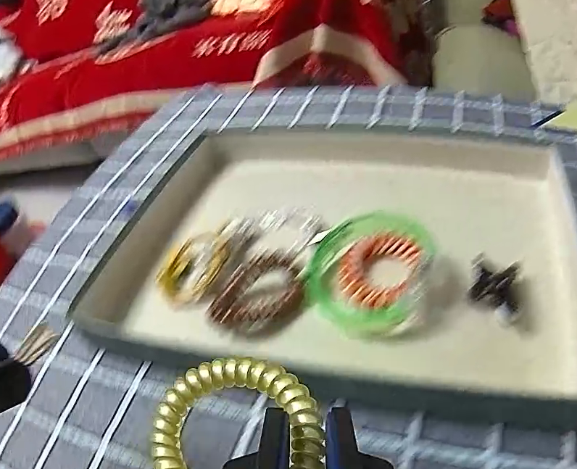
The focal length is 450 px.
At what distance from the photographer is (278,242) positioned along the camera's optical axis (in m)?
0.298

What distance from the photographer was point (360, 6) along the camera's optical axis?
0.827 m

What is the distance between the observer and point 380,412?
198mm

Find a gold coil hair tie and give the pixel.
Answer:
(236, 432)

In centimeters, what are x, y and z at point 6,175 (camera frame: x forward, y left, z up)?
(182.9, 134.1, 34.0)

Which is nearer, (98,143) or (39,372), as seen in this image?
(39,372)

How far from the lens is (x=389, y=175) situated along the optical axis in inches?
13.22

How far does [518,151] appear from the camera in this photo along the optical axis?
0.978ft

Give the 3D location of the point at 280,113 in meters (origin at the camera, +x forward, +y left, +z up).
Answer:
(0.456, 0.009, 0.127)

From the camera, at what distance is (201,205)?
353mm

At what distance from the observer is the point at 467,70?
0.639 meters

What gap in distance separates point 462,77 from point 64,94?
3.971 feet

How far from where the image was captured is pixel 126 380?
0.242 m

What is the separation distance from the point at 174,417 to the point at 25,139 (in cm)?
161.9

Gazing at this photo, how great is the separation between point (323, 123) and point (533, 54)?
0.414 m

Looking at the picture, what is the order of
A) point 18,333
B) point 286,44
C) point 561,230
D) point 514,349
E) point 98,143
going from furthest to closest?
point 98,143, point 286,44, point 18,333, point 561,230, point 514,349

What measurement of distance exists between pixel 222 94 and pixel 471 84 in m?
0.364
